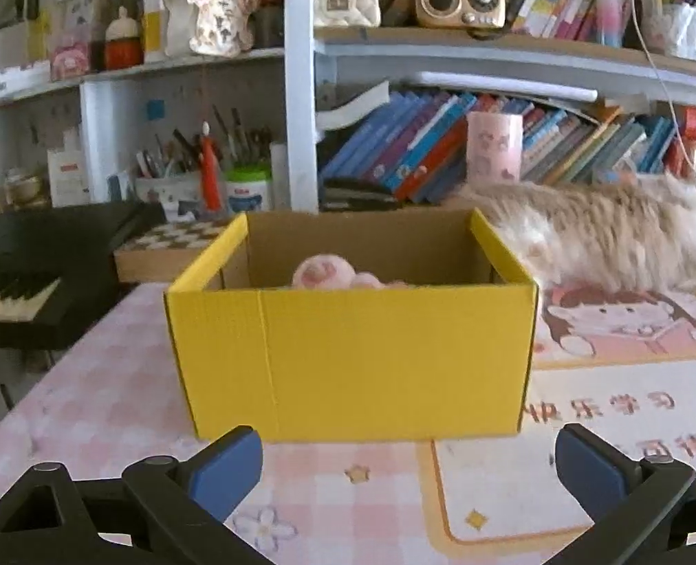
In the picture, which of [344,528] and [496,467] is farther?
[496,467]

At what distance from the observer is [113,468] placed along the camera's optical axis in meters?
0.315

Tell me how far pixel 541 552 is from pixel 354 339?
166mm

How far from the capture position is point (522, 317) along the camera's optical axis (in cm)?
30.0

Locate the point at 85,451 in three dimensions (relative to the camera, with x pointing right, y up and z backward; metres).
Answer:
(-0.198, -0.121, -0.331)

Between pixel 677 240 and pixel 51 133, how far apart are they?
125.1cm

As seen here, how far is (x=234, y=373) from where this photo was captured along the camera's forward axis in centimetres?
32.2

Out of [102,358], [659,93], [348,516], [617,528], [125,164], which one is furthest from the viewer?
[125,164]

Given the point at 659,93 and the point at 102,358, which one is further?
the point at 659,93

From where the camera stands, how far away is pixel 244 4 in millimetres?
696

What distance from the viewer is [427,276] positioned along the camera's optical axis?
50.4 centimetres

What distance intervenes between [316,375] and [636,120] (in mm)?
762

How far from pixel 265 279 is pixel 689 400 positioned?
41.2 cm

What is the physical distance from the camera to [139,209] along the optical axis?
781 millimetres

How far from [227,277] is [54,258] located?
0.410 meters

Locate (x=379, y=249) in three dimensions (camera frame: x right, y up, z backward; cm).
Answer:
(3.0, 3.2, -49.8)

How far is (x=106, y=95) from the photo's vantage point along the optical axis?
0.844 metres

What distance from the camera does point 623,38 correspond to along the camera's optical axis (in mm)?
669

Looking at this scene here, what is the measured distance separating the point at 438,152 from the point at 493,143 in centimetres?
10.9

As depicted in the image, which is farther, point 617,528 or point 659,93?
point 659,93

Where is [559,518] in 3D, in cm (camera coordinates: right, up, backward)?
(12.1, -13.8, -25.9)

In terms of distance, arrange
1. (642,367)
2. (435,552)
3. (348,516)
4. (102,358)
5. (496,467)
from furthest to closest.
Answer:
(102,358), (642,367), (496,467), (348,516), (435,552)

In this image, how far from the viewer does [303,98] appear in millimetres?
700
